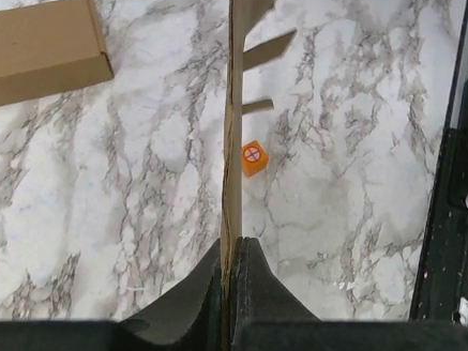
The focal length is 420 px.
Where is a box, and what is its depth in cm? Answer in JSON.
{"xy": [10, 56], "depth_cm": 48.0}
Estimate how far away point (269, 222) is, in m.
0.499
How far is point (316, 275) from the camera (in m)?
0.484
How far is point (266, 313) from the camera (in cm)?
8.1
